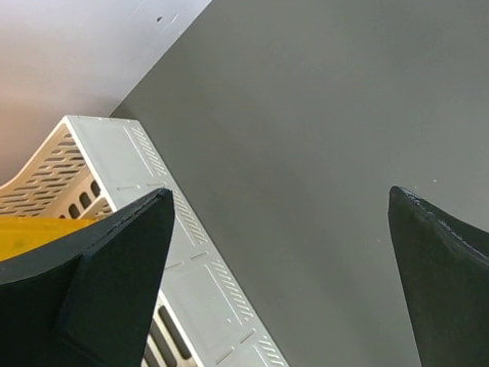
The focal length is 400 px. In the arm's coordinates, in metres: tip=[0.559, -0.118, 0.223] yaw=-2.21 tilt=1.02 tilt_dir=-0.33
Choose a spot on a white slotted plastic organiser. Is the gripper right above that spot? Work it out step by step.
White slotted plastic organiser: at (208, 344)
Spot straight below the gripper: (387, 186)
Offset right in the image ≈ -0.121 m
Offset up in the image ≈ -0.119 m
Image right, in the arm's axes = (cos(yaw), sin(yaw)) = (cos(-2.21), sin(-2.21)) = (-0.597, -0.803)
Image up, in the arm's axes = (-sin(yaw), cos(yaw)) = (0.803, -0.597)
Move = offset right × image right + offset up × image up = -0.121 × (-0.597, -0.803) + (-0.119) × (0.803, -0.597) = (-0.023, 0.168) m
Target = tip + move = (0.559, -0.118) + (-0.023, 0.168) = (0.536, 0.050) m
Length of the move = √((-0.023)² + 0.168²) = 0.170 m
Lined up (within 0.02 m)? 0.170 ≥ 0.02, so no
